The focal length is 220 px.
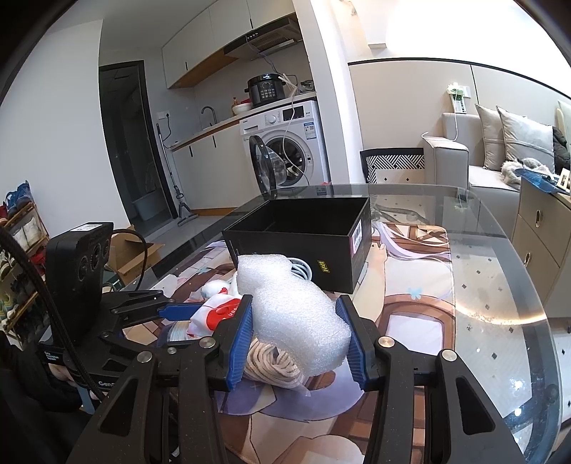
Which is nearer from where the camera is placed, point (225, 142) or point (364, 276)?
point (364, 276)

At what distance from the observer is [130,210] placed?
2005mm

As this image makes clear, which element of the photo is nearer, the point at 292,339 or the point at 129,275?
the point at 292,339

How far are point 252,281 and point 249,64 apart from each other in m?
2.43

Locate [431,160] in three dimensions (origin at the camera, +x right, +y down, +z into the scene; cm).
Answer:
(72.4, -46.5, 94.6)

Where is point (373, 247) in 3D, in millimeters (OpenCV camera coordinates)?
(116, 0, 315)

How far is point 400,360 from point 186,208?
266.4cm

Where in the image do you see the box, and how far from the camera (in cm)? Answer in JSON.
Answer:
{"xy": [307, 221], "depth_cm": 35.5}

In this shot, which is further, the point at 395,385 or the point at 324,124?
the point at 324,124

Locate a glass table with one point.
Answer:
(499, 285)

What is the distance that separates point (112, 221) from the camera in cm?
116.1

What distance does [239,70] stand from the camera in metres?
1.68

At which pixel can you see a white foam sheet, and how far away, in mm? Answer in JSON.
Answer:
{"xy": [292, 307], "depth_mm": 98}

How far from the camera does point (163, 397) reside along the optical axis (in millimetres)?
56

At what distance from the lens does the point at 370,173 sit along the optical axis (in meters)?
1.70

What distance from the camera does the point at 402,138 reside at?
143.7 centimetres

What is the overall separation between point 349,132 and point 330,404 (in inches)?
59.75

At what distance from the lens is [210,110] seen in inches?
81.17

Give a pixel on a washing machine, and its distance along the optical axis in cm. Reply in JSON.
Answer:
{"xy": [289, 142], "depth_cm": 133.3}

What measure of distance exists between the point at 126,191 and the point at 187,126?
1062mm

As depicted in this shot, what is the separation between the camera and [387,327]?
0.19 m
